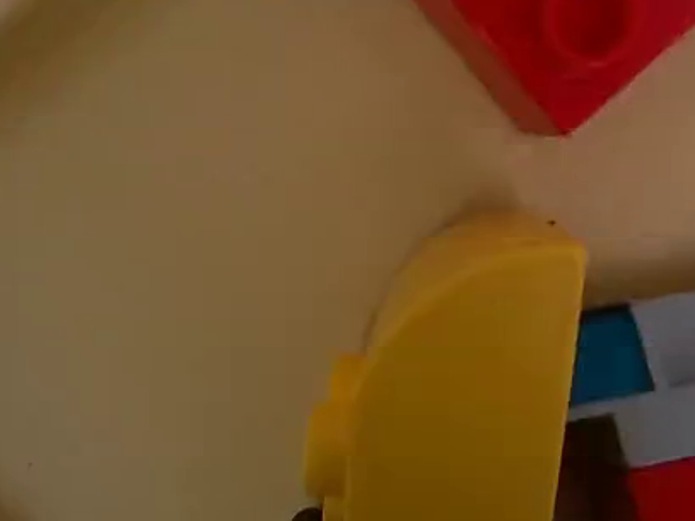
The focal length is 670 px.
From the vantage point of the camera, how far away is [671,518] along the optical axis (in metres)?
0.07

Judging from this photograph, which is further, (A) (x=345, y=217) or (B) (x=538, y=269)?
(A) (x=345, y=217)

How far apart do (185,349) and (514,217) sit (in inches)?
1.89

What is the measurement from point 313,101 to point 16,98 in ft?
0.12

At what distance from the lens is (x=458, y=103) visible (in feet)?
0.28

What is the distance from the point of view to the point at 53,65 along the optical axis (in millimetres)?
87

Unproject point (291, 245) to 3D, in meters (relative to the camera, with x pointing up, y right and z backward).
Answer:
(0.002, -0.007, -0.091)

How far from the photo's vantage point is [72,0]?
0.269 ft

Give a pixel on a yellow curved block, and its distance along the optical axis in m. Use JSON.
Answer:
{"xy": [456, 480], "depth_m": 0.063}

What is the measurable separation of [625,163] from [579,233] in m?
0.01

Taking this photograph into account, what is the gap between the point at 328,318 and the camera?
9.2cm

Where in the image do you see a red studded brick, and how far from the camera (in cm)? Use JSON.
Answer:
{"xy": [584, 12], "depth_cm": 6.5}

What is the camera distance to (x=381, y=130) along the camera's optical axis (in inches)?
3.44

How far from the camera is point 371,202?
89 mm

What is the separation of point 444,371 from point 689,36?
0.06 m

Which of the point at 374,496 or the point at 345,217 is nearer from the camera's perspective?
the point at 374,496

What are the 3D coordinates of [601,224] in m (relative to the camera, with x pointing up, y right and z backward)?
(0.005, 0.035, -0.088)

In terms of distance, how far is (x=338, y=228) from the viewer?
0.09 meters
